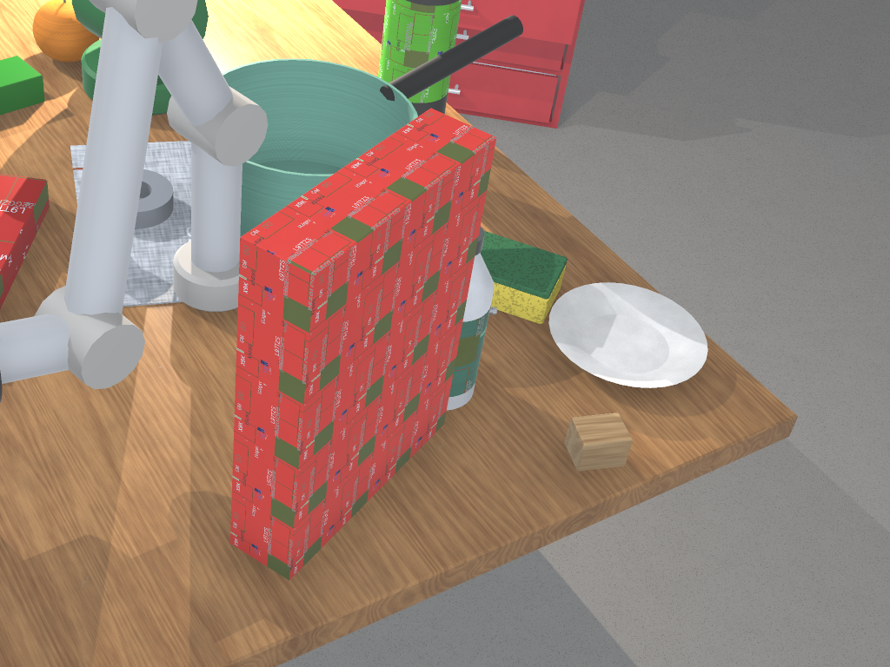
the block at pixel (598, 441), width -> 5.3 cm.
Need depth of the box at pixel (351, 333) from the camera. -> 77.7 cm.
The block at pixel (598, 441) and the plate: which is further from the camera? -> The plate.
